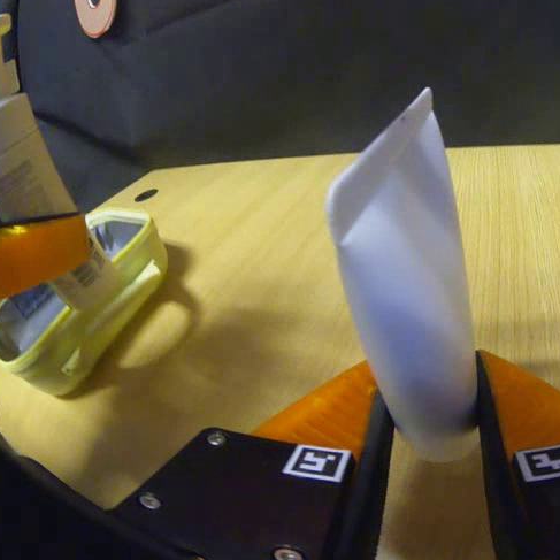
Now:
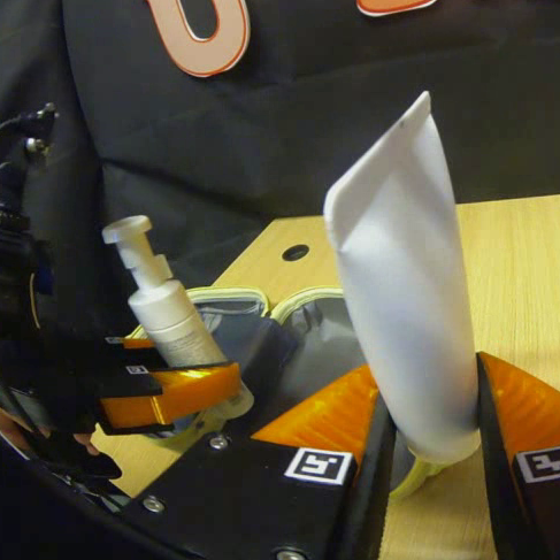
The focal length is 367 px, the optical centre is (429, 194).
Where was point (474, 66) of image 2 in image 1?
[273, 9]
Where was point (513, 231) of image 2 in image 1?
[306, 178]
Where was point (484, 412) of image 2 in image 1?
on the gripper
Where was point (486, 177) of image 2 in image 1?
[302, 124]
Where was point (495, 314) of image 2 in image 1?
[223, 251]
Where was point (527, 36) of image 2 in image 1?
out of view
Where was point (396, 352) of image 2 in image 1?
moved
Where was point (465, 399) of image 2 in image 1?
on the gripper
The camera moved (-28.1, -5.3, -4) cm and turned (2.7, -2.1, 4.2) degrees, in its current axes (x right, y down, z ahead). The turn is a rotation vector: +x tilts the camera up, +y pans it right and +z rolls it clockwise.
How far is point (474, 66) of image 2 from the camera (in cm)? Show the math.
In image 1: (273, 9)
Lens distortion: too large to triangulate
Depth by eye ~ 47.5 cm
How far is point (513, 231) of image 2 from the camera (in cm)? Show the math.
In image 1: (306, 178)
Lens distortion: too large to triangulate
Depth by eye ~ 53.9 cm
